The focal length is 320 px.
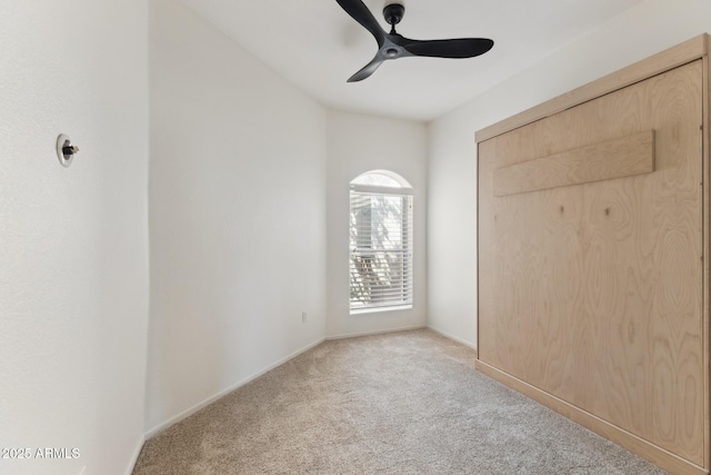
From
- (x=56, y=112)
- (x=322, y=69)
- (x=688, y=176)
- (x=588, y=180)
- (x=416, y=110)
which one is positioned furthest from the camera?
(x=416, y=110)

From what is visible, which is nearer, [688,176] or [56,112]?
[56,112]

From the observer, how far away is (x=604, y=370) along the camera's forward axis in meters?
1.92

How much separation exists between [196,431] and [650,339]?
266 cm

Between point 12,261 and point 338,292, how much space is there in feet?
10.5

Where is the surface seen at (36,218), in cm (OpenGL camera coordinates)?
(-87, 5, -88)

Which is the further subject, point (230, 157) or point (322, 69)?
point (322, 69)

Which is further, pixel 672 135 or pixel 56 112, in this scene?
pixel 672 135

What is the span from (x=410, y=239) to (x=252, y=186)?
227cm

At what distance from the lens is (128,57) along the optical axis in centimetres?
162

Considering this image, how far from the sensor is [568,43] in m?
2.59

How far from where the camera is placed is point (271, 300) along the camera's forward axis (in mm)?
2957

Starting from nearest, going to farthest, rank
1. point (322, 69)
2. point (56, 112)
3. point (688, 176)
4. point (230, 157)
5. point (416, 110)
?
point (56, 112)
point (688, 176)
point (230, 157)
point (322, 69)
point (416, 110)

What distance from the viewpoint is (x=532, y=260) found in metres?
2.39

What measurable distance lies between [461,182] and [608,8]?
1885mm

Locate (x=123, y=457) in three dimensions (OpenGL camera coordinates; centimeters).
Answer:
(-113, -107, -157)

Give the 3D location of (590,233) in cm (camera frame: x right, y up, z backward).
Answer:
(146, 3, -201)

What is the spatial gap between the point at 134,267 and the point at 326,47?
7.03 feet

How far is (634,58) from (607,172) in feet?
3.15

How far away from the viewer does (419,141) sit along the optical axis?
433 cm

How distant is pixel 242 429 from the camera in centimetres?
202

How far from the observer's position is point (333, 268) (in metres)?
3.85

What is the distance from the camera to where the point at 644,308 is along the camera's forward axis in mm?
1741
